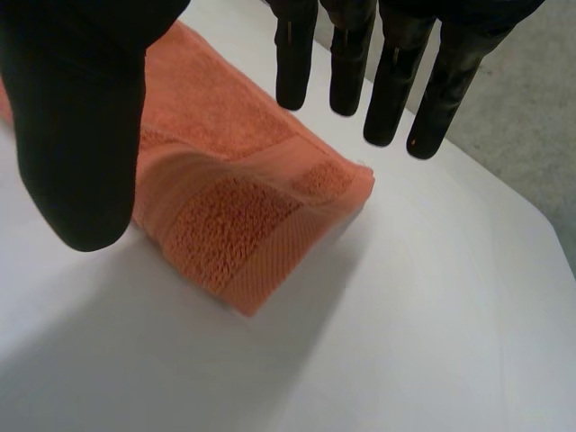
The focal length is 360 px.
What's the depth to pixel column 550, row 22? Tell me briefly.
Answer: Pixel column 550, row 22 lies at roughly 18.7 inches from the camera.
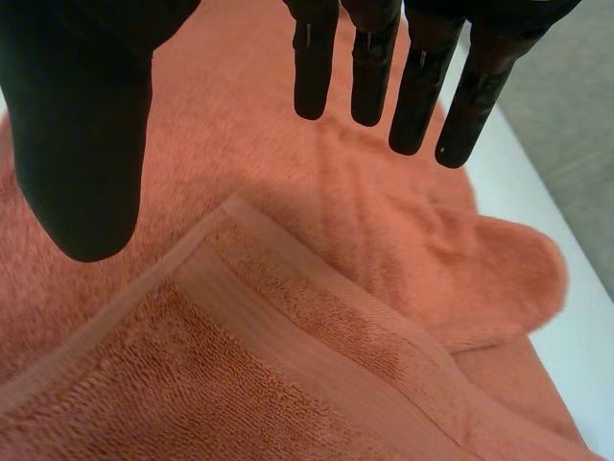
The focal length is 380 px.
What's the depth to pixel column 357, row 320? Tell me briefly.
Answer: Pixel column 357, row 320 lies at roughly 9.7 inches from the camera.
